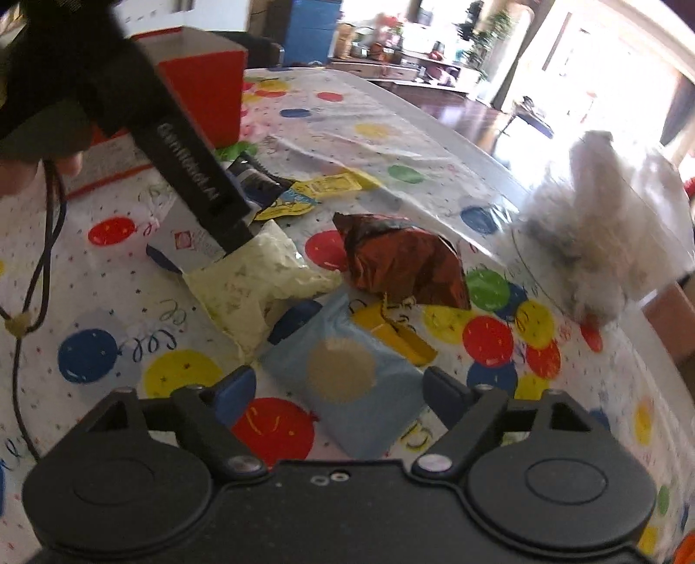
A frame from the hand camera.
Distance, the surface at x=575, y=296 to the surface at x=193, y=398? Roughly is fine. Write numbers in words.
Three hundred twenty-eight millimetres

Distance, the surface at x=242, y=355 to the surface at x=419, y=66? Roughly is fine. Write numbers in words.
Three thousand six hundred twenty-eight millimetres

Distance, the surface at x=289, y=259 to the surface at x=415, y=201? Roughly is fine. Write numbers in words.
One hundred eighty-six millimetres

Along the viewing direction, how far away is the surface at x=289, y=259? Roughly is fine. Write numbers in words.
One hundred seventy-four millimetres

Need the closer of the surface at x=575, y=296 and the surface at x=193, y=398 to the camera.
The surface at x=193, y=398

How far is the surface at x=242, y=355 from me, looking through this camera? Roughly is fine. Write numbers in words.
One hundred seventy-six millimetres

